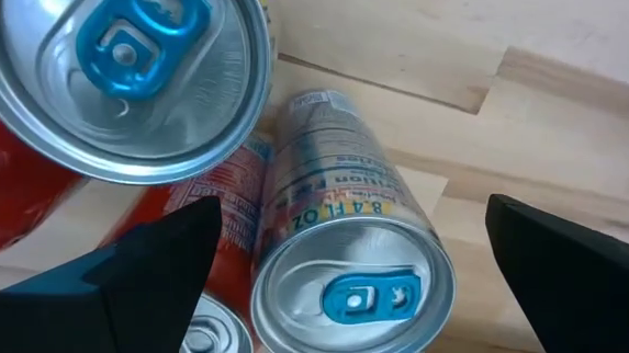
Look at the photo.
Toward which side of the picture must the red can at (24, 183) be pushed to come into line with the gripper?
right
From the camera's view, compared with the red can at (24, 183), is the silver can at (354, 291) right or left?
right
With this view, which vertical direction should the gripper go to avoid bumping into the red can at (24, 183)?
down
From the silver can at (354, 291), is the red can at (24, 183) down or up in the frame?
up
